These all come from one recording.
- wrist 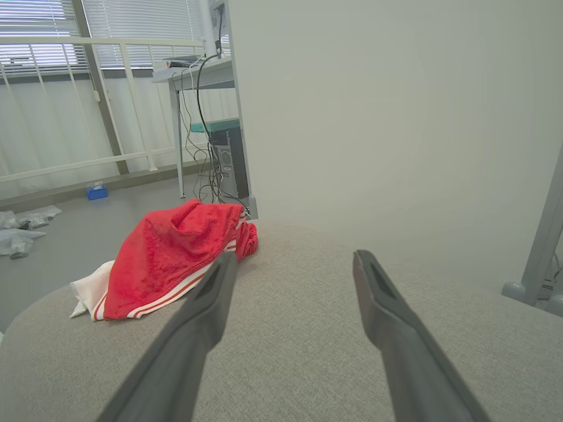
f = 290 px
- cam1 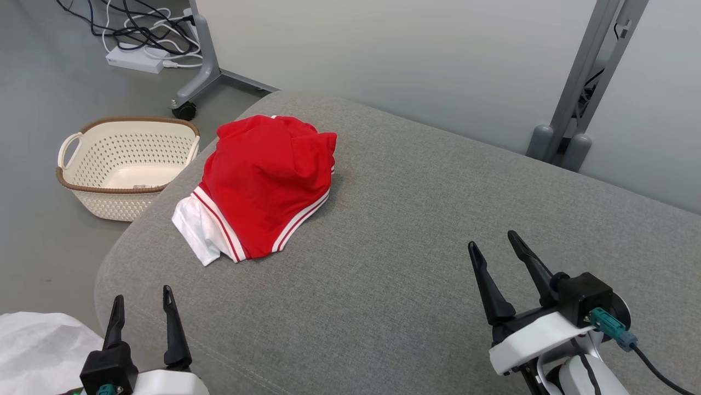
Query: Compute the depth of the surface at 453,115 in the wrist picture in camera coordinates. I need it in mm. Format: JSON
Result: {"answer_mm": 540}
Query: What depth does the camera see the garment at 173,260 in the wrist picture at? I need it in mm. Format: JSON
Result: {"answer_mm": 349}
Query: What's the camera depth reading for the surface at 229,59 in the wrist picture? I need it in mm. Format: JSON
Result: {"answer_mm": 1047}
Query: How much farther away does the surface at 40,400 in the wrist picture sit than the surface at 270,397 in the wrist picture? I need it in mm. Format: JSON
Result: {"answer_mm": 35}
